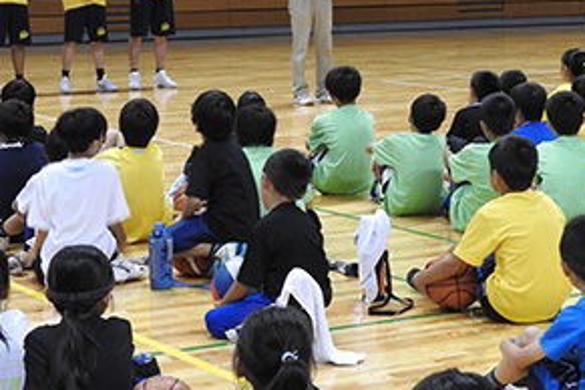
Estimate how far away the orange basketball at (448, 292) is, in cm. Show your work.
Endpoints: (424, 291), (477, 291)
True span: about 21.9 cm
Apparent span = 477 - 424 = 53 px
Focal length: about 1320 px
Depth = focal length * true span / apparent span = 1320 * 21.9 / 53 = 545.4 cm
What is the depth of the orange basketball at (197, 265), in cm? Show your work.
Endpoints: (173, 266), (213, 266)
True span: about 18.9 cm
Apparent span = 213 - 173 = 40 px
Depth = focal length * true span / apparent span = 1320 * 18.9 / 40 = 623.7 cm
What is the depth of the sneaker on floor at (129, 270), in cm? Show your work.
Endpoints: (112, 268), (147, 268)
True span: about 16.5 cm
Apparent span = 147 - 112 = 35 px
Depth = focal length * true span / apparent span = 1320 * 16.5 / 35 = 622.3 cm
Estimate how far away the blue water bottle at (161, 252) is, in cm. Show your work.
Endpoints: (158, 223), (162, 290)
True span: about 30.5 cm
Apparent span = sqrt((162 - 158)^2 + (290 - 223)^2) = 67 px
Depth = focal length * true span / apparent span = 1320 * 30.5 / 67 = 600.9 cm
